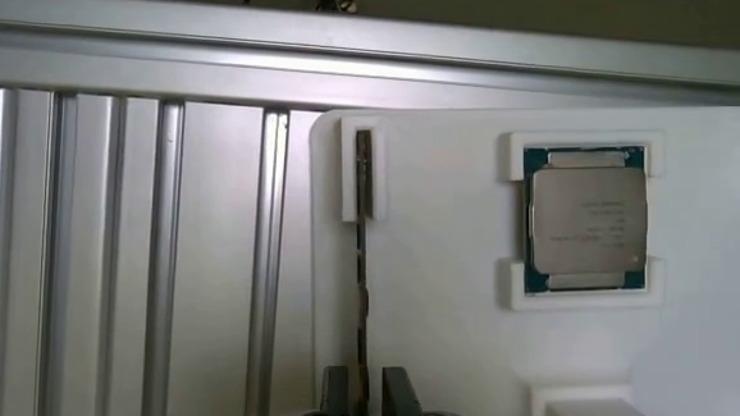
### Is the square silver processor chip more than 1.7cm in width? Format: JSON
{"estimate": true}

### Tell me how far into the scene the square silver processor chip sits, measured from the camera. Give it in cm. Round it. Format: JSON
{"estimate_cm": 18}

